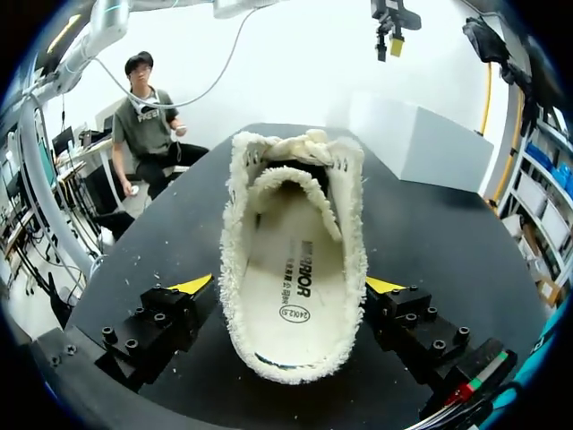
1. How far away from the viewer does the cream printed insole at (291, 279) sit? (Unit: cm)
11.4cm
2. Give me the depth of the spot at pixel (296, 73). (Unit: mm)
1039mm
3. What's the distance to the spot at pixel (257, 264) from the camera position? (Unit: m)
0.117m
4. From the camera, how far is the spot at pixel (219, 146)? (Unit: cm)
42.2cm
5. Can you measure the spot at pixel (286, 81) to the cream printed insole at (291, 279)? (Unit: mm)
1366mm
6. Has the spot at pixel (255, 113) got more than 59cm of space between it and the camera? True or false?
true
